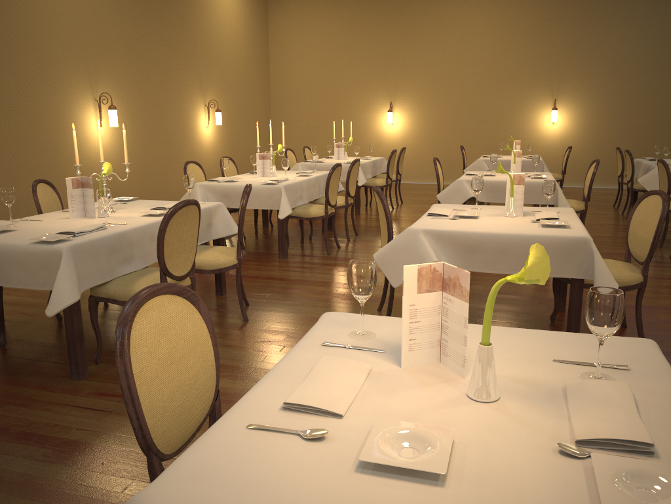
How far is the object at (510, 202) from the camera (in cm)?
381.3
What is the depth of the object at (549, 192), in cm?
392.9
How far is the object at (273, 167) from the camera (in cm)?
669.4
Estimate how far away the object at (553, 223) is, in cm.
350.4
